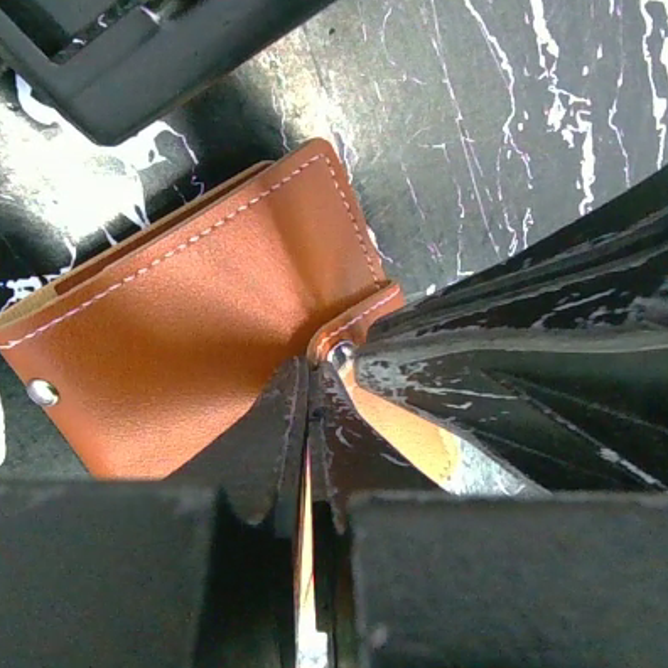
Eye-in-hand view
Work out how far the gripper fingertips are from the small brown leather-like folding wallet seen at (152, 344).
3.6 cm
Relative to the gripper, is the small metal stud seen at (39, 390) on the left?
yes
